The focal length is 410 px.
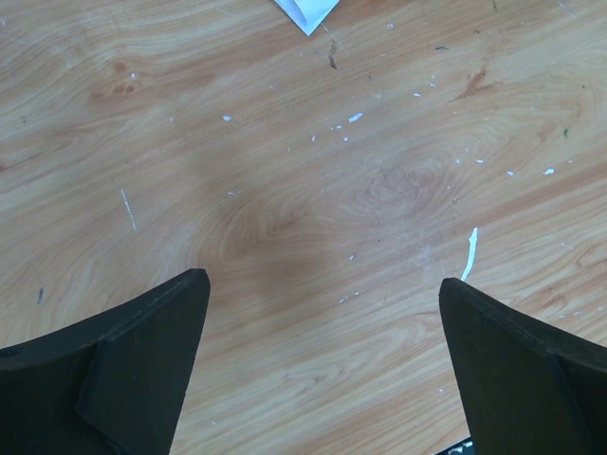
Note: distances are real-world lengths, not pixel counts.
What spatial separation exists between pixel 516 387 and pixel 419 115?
17.7cm

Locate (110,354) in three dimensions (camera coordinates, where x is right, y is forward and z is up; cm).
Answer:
(-3.9, 8.4, -2.6)

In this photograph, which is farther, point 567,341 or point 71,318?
point 71,318

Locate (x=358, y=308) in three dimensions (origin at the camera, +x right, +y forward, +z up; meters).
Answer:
(0.033, 0.237, -0.047)

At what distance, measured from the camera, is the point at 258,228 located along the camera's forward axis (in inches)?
8.96

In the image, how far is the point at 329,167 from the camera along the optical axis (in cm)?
22.9

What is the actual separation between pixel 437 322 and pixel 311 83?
0.157 meters

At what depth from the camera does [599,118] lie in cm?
24.3

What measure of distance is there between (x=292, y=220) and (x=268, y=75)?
0.079m

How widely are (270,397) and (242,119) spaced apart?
0.516 feet

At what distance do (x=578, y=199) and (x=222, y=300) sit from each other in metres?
0.225

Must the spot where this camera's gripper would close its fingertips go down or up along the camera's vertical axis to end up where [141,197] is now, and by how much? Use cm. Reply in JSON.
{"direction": "up", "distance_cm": 3.6}

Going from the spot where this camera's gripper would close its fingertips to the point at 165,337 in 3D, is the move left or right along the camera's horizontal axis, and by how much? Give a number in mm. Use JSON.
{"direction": "left", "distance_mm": 44}

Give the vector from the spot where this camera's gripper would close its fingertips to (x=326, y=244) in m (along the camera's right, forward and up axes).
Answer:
(0.006, 0.083, 0.011)

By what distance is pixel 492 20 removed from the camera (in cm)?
23.1

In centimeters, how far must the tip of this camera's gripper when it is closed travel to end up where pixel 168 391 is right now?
6.2

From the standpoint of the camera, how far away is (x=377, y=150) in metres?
0.231

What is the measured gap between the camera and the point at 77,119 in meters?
0.213

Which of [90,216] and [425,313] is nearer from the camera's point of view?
[90,216]

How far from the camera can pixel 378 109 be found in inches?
9.01

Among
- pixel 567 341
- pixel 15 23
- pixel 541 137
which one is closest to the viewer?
pixel 567 341

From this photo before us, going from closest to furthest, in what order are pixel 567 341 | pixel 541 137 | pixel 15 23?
pixel 567 341 → pixel 15 23 → pixel 541 137

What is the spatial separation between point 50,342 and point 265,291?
15.0 cm

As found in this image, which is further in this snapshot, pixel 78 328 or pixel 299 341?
pixel 299 341

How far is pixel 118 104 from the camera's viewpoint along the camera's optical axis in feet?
0.705

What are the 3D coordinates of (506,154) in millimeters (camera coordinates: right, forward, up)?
(122, 239, 44)

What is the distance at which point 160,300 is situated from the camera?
0.366 feet
